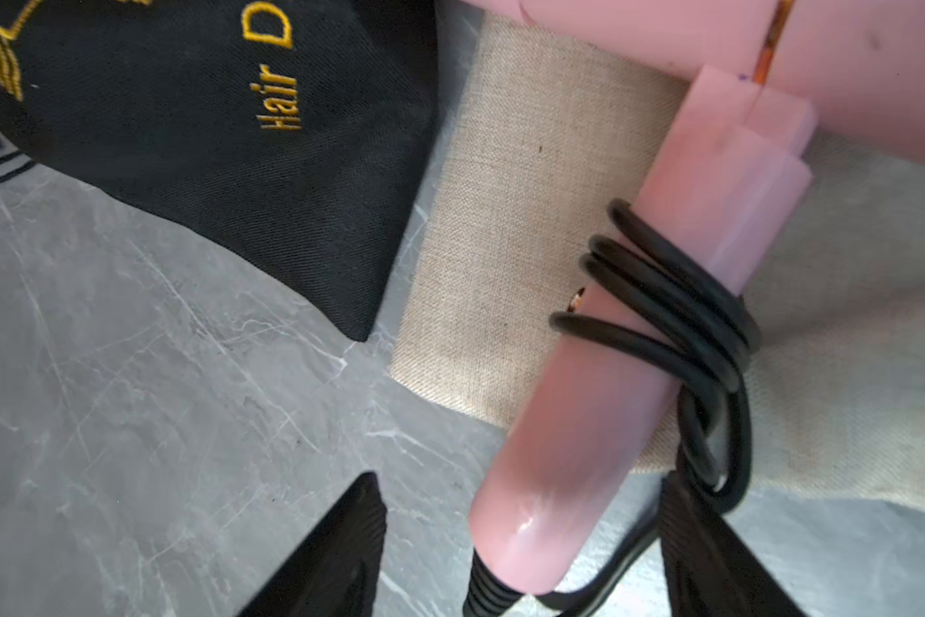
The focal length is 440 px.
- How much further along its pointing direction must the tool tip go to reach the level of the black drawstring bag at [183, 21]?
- Something like 0.08 metres.
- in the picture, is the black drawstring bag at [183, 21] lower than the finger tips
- No.
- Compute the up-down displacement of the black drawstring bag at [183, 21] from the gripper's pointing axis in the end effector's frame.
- Shift 0.09 metres up to line up.
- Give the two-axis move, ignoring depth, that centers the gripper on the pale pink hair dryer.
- Slide 0.06 metres right and 0.09 metres up.
